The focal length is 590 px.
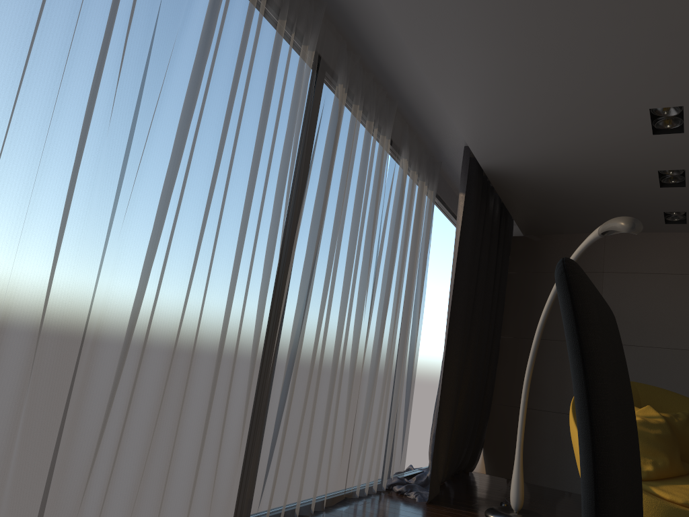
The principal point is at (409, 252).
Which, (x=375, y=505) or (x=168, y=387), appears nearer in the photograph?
(x=168, y=387)

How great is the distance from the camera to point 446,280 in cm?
587

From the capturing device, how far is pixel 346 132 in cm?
353

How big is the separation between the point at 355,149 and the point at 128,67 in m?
1.74

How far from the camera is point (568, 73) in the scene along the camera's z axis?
3.17 meters

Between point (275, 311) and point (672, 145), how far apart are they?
108 inches

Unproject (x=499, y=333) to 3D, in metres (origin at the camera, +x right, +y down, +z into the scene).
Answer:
(0.91, 0.81, 5.96)

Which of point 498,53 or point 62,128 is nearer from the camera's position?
point 62,128

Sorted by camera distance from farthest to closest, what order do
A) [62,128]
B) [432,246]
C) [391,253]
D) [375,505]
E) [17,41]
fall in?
1. [432,246]
2. [391,253]
3. [375,505]
4. [62,128]
5. [17,41]

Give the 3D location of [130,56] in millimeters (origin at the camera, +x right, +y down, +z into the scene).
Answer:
(-955, -671, 2030)

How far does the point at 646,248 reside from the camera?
5.71 m

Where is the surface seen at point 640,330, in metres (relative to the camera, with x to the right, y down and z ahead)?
(2.17, 0.73, 5.55)

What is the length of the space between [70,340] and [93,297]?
0.48ft

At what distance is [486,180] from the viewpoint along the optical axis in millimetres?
5311

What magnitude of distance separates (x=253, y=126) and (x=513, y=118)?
177 cm

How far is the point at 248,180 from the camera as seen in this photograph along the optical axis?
2.62 metres

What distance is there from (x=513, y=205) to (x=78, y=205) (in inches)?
163

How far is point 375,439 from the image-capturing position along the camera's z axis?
4.10m

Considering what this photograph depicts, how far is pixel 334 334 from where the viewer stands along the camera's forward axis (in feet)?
11.5

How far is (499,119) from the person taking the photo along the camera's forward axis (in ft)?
12.5

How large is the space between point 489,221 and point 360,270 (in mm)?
1953

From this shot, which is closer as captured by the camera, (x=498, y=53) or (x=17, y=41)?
(x=17, y=41)

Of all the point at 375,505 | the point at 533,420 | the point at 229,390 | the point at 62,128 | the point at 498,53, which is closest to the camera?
the point at 62,128
